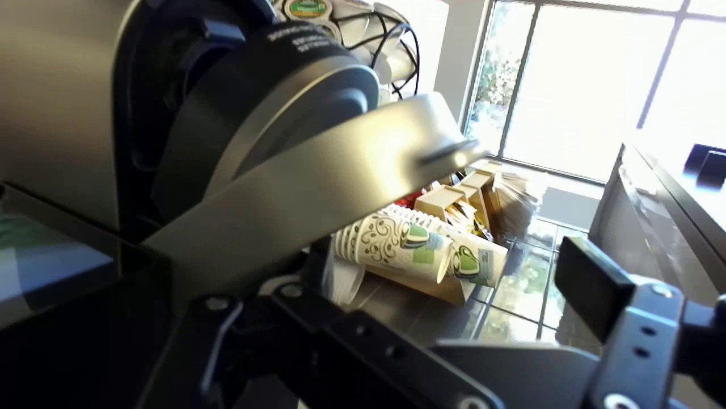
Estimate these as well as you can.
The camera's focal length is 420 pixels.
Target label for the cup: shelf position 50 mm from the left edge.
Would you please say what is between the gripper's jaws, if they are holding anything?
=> Nothing appears to be held
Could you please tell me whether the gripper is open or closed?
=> The gripper is open.
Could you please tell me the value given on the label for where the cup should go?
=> The label gives a value of 50 mm.
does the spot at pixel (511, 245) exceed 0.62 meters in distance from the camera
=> yes
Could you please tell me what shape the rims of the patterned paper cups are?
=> Round, like circles
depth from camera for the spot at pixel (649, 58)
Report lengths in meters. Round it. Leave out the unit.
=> 2.9
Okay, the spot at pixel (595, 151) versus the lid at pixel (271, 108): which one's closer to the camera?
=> lid at pixel (271, 108)
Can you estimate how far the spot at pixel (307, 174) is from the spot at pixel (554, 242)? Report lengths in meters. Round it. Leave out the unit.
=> 1.3
